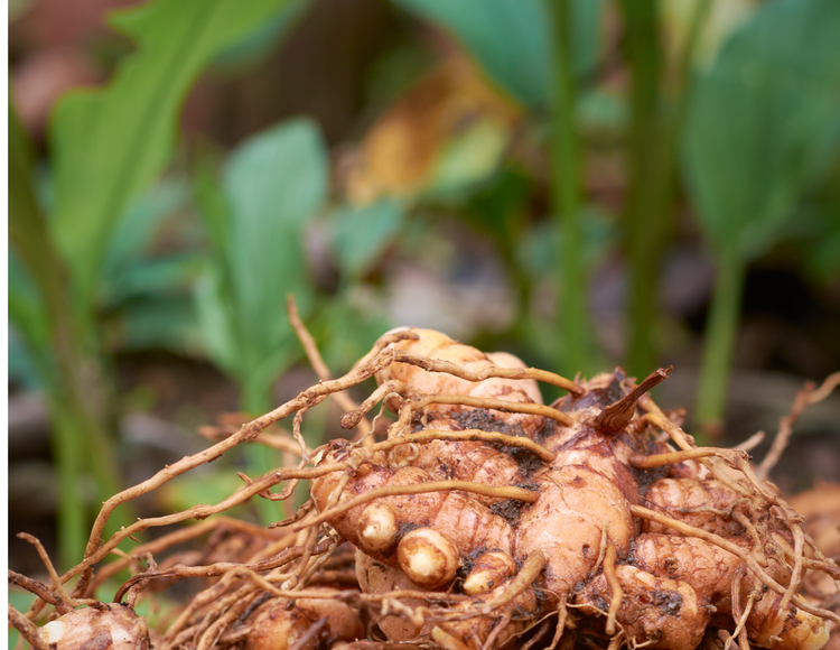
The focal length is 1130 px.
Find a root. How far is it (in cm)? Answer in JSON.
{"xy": [421, 490], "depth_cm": 24.0}
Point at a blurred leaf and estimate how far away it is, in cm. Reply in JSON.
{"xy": [261, 248], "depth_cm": 50.7}
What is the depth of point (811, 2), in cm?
54.7
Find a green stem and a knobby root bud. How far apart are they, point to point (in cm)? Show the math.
Green stem: pixel (66, 355), depth ≈ 47.8 cm
Knobby root bud: pixel (428, 557), depth ≈ 23.3 cm
Difference in the image plane ≈ 15.5 cm
Depth difference = 47.8 − 23.3 = 24.5 cm
Total distance = √(difference in the image plane² + depth difference²) = √(15.5² + 24.5²) = 29.0 cm
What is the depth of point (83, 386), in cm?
48.3
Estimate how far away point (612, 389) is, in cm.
27.3
